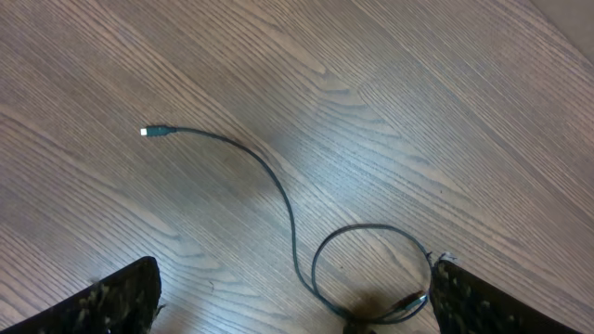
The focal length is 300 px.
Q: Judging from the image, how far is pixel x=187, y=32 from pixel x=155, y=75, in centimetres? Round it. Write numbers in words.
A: seven centimetres
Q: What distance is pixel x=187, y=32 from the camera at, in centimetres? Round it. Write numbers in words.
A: thirty-seven centimetres
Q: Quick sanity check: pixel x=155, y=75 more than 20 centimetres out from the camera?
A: yes
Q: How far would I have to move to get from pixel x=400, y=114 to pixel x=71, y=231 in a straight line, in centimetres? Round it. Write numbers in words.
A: forty-four centimetres
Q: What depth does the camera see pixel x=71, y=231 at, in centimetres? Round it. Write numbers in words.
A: thirty-seven centimetres
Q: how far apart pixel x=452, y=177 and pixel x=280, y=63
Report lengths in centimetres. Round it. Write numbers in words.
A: twenty-eight centimetres
